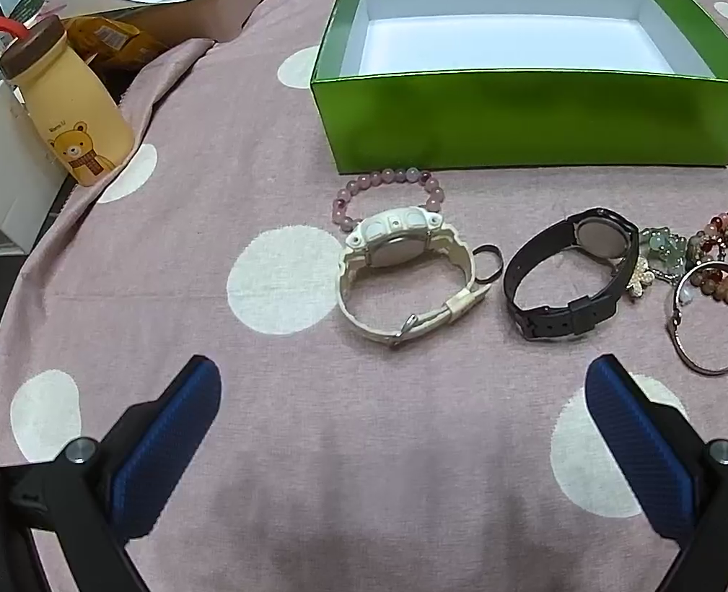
### Find out if the yellow bear bottle @ (x=66, y=102) is farther than 200mm from the camera
yes

### How far away from the viewer does pixel (x=564, y=448) sit in millimetres?
approximately 178mm

### Estimate the real-world distance between the black watch @ (x=575, y=272) and the yellow bear bottle @ (x=66, y=102). Give it in millimetres.
approximately 371mm

### Pixel (x=337, y=494) — depth in millimetres?
approximately 188mm

### Does the camera see the black watch @ (x=575, y=272) from a shorter distance than pixel (x=282, y=125)?
yes

### What's the range from the camera to the empty green box @ (x=535, y=128) in millimetres?
approximately 222mm

### What depth would a depth sensor at the camera report for pixel (x=673, y=550) in millimetres?
approximately 141mm

